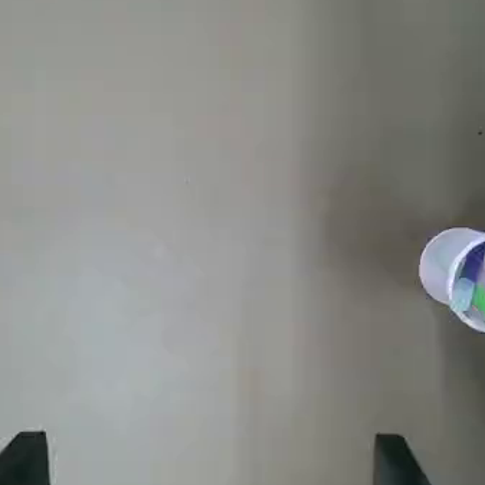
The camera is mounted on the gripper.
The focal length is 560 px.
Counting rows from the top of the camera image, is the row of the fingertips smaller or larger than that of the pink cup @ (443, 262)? larger
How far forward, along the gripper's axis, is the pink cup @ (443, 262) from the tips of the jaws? 36.3 centimetres
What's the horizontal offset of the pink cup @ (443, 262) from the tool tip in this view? right 18.5 centimetres
